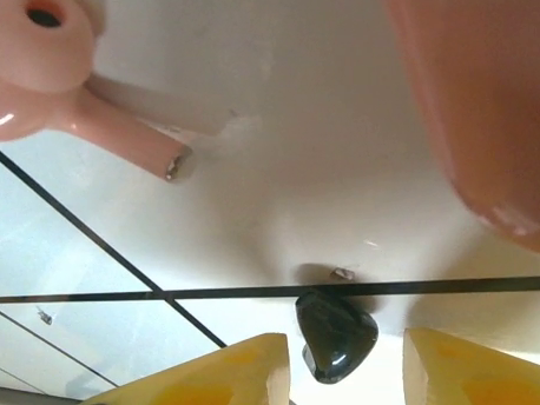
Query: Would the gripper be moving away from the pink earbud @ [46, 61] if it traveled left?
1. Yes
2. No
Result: 2
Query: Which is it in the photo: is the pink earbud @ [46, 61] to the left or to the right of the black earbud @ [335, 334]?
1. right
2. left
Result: 2
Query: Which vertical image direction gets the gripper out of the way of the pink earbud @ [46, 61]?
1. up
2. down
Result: 2
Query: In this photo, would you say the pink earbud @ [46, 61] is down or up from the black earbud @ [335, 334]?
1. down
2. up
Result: 2
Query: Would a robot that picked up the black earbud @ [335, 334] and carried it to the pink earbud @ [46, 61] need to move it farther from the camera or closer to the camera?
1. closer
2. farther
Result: 1
